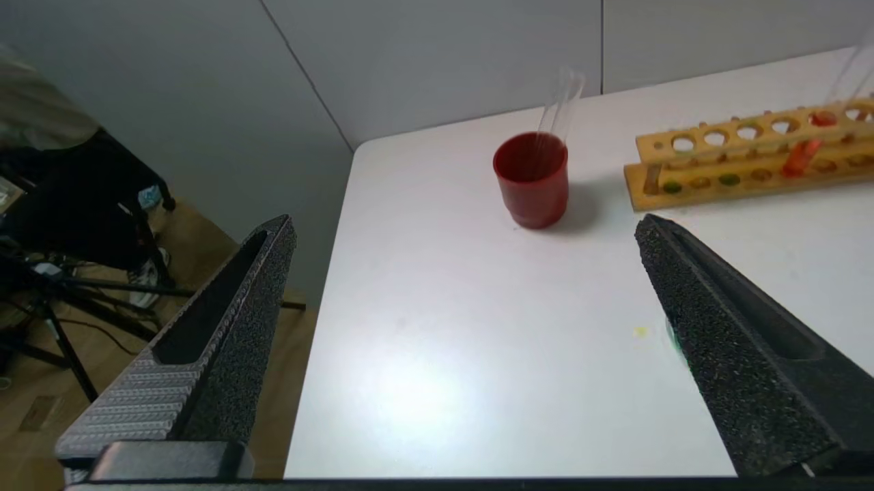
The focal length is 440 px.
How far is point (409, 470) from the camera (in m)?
0.42
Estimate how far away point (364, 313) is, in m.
0.54
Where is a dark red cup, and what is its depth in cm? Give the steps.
Position in the image: (529, 162)
Endpoints: (530, 132), (530, 228)
Size in the image = 228 - 132 = 96 px
True size ≈ 11.1 cm
Depth = focal length × true size / size in the image = 440 × 11.1 / 96 = 50.9 cm
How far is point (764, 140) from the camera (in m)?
0.41
